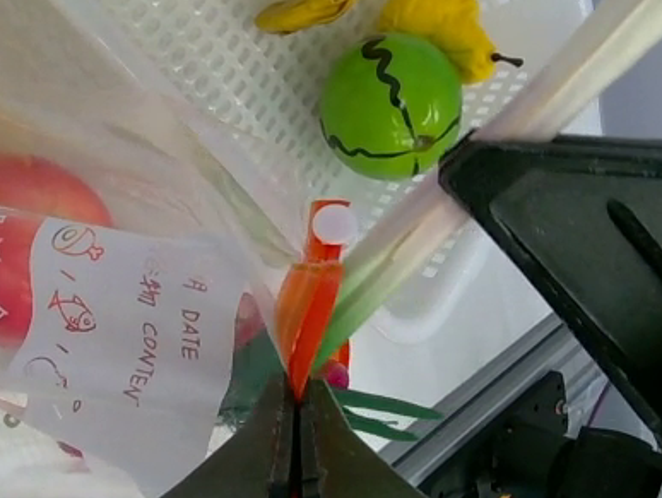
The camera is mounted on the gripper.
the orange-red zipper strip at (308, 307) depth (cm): 13.5
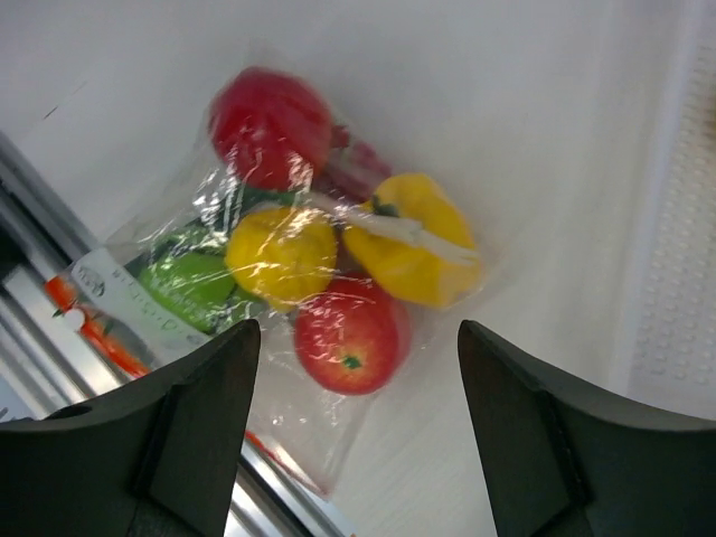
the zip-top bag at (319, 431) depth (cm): 33.6
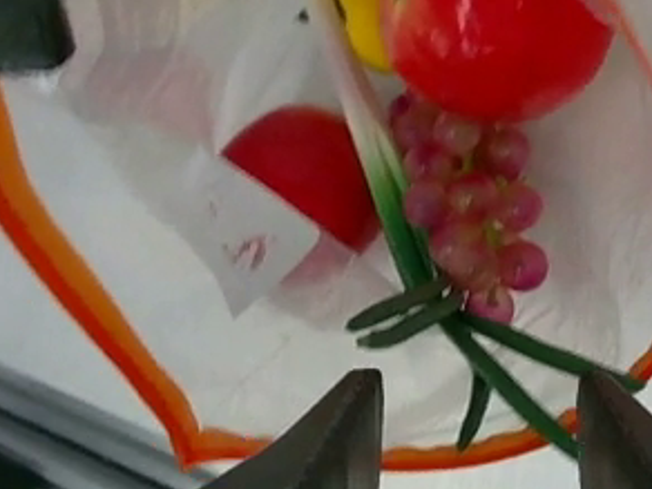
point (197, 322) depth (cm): 46.7
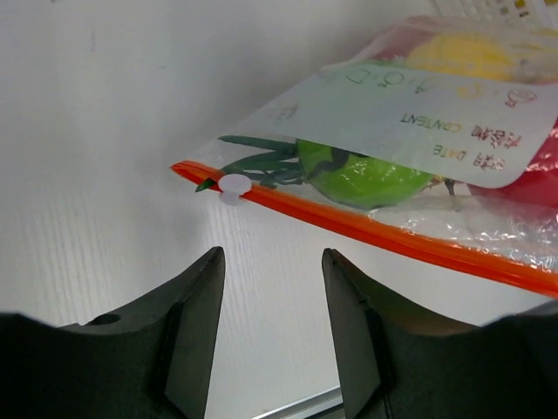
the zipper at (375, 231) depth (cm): 15.3
